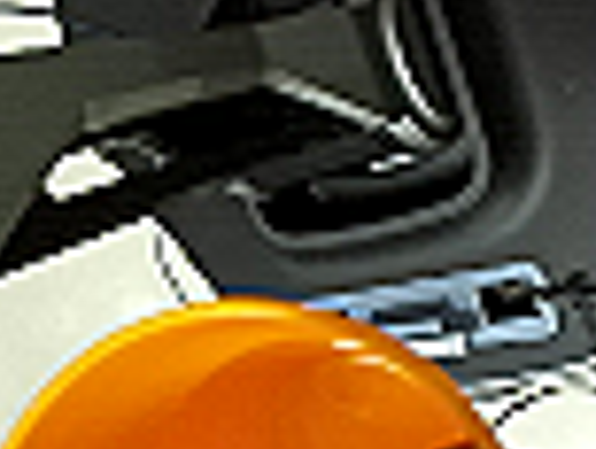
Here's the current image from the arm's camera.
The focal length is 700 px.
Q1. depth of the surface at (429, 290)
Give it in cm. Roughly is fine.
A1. 50 centimeters

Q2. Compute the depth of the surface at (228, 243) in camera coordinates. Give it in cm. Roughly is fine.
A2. 63 centimeters

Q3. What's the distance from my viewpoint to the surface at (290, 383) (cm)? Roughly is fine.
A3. 18 centimeters

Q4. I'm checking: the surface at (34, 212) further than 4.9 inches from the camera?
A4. Yes

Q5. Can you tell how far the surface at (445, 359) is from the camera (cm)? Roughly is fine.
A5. 50 centimeters

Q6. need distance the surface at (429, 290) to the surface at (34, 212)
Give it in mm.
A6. 299 millimeters

